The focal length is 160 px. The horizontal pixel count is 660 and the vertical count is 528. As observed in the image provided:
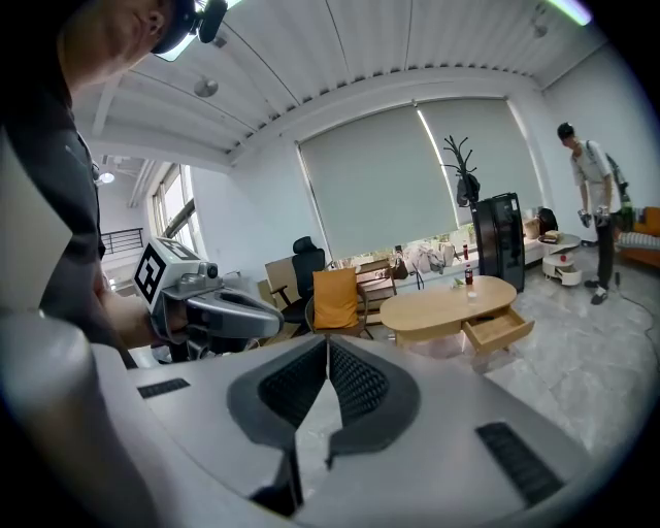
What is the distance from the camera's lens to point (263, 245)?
2214 millimetres

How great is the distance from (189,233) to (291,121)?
3.56 metres

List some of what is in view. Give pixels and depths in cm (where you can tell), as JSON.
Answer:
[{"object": "drawer", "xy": [498, 331]}, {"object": "table", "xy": [450, 302], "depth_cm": 87.8}]

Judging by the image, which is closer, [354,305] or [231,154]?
[354,305]

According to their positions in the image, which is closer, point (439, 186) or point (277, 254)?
point (439, 186)

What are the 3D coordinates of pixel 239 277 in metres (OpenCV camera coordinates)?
(-1.376, 0.258, 2.172)

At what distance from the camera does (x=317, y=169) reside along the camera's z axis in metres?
1.97

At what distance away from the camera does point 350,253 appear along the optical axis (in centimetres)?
210.5

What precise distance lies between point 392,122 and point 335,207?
1401mm

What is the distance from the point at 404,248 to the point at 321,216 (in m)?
1.21

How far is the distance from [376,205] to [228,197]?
7.726 feet

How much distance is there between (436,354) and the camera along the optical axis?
1.00 metres

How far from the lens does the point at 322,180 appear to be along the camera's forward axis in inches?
78.12

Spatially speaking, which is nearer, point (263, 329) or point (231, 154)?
point (263, 329)

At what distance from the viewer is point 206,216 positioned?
2.48 m

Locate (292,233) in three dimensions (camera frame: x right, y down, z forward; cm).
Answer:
(-50.7, -36.9, 204.0)

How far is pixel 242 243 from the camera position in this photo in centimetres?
232.3

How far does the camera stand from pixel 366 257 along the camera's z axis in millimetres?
2324
